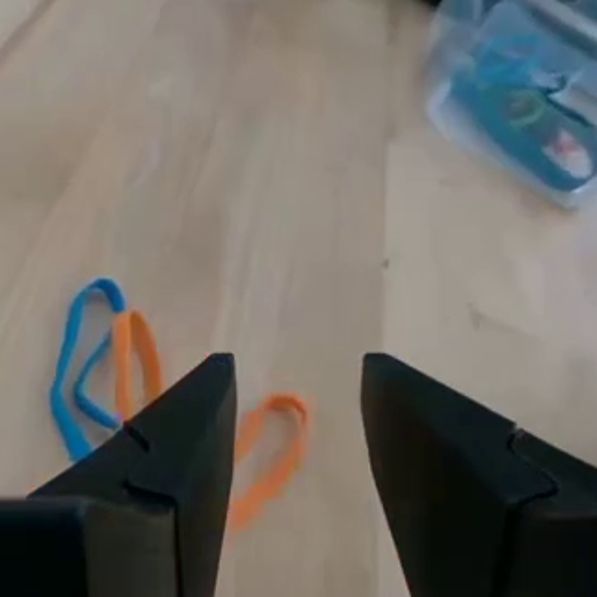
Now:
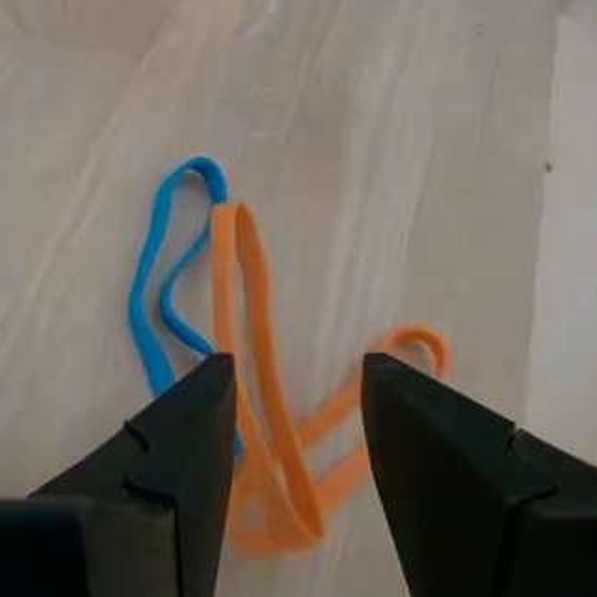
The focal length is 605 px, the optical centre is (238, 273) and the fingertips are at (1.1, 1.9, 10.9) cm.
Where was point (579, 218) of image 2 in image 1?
[414, 300]
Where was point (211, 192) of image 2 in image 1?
[112, 304]
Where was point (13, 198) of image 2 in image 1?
out of view
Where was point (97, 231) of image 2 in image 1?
[23, 342]
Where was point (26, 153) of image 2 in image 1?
out of view
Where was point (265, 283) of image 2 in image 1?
[157, 370]
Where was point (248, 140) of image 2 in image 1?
[139, 263]
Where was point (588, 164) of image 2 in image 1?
[420, 258]
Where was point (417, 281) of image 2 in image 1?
[284, 359]
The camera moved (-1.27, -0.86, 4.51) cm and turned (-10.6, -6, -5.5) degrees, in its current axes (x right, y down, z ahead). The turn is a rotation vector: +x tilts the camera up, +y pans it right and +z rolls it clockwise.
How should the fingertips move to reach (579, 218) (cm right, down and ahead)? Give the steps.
In image 1: (414, 300)
Lens distortion: small
Corrected for the turn = (414, 300) rotated by (10.6, 6, 5.5) degrees = (489, 207)
Shift in x = 489 − 579 = -90 px
Pixels from centre = 489 − 238 = 251 px
Depth = (focal length × move right − pixels from centre × move ahead) ÷ shift = (605 × (-1.27) − 251 × 4.51) ÷ (-90) = (-768.35 − 1132.01) ÷ (-90) = -1900.36 ÷ (-90) = 21.1 cm
Right of the camera = (x − centre x) × depth ÷ focal length = (579 − 238) × 21.1 ÷ 605 = 11.9 cm
Down from the camera = (y − centre y) × depth ÷ focal length = (218 − 273) × 21.1 ÷ 605 = -1.9 cm
Offset = (right, down, depth) − fingertips = (11.9, -1.9, 21.1) − (1.1, 1.9, 10.9) = (10.8, -3.8, 10.2) cm
Between the fingers? no
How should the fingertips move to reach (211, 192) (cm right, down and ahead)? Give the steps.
In image 1: (112, 304)
Lens distortion: small
Corrected for the turn = (112, 304) rotated by (10.6, 6, 5.5) degrees = (179, 183)
Shift in x = 179 − 211 = -32 px
Pixels from centre = 179 − 238 = -59 px
Depth = (focal length × move right − pixels from centre × move ahead) ÷ shift = (605 × (-1.27) − (-59) × 4.51) ÷ (-32) = (-768.35 − (-266.09)) ÷ (-32) = -502.26 ÷ (-32) = 15.7 cm
Right of the camera = (x − centre x) × depth ÷ focal length = (211 − 238) × 15.7 ÷ 605 = -0.7 cm
Down from the camera = (y − centre y) × depth ÷ focal length = (192 − 273) × 15.7 ÷ 605 = -2.1 cm
Offset = (right, down, depth) − fingertips = (-0.7, -2.1, 15.7) − (1.1, 1.9, 10.9) = (-1.8, -4.0, 4.8) cm
Between the fingers? no
